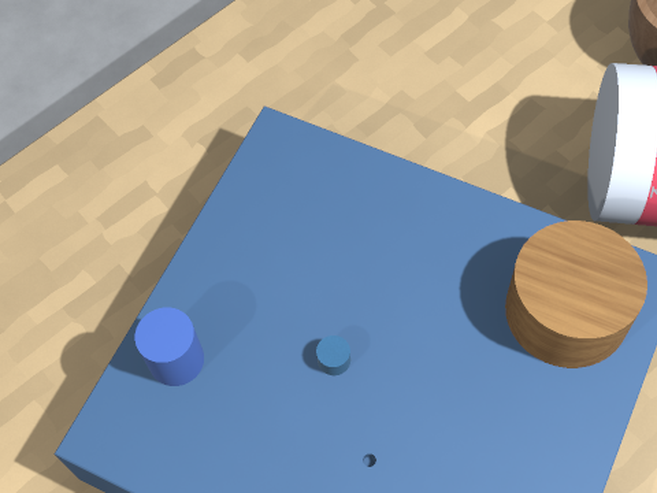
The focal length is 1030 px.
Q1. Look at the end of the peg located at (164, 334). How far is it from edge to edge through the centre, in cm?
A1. 2.1

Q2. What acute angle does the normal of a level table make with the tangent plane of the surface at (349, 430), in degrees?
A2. 90

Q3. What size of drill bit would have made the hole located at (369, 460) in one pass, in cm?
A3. 0.5

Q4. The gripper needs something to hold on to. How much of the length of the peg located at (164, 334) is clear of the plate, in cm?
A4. 2.4

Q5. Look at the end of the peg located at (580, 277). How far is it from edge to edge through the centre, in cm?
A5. 4.5

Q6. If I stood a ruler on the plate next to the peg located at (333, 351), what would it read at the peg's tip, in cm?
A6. 0.9

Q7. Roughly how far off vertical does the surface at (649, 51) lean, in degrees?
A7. 9

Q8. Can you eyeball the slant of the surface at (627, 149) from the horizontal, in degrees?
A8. 38

